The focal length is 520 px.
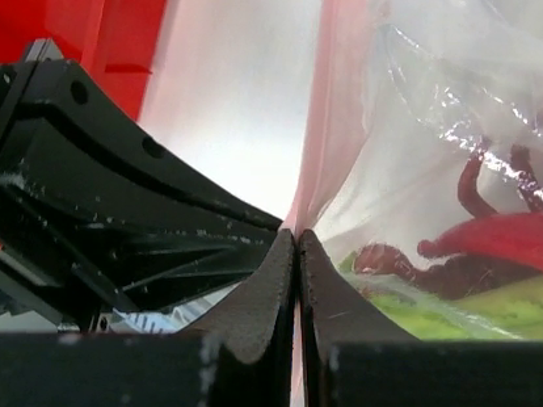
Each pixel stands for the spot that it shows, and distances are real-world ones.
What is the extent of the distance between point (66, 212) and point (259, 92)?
0.818ft

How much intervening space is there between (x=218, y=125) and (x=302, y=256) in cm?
30.8

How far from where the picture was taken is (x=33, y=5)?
0.518 metres

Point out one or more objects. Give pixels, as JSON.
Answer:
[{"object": "pink zipper strip", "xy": [332, 130]}, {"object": "dark red crab", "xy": [471, 188]}]

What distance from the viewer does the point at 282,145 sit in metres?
0.391

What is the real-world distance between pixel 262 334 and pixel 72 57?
491 millimetres

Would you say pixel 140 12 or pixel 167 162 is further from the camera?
pixel 140 12

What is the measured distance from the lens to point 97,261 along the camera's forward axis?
0.188 meters

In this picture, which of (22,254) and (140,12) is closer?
(22,254)

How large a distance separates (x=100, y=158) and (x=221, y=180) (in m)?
0.248

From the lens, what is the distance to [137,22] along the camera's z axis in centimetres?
38.9

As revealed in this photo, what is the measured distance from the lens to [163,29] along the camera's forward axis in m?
0.427

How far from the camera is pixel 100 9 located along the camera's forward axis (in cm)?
35.0

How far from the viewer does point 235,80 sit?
401mm

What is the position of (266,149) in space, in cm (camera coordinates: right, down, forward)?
(-0.5, -4.6, 39.9)

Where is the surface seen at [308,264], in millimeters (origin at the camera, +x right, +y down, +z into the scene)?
(8, 13, 117)

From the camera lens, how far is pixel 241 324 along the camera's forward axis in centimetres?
8.3

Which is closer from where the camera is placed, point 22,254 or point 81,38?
point 22,254
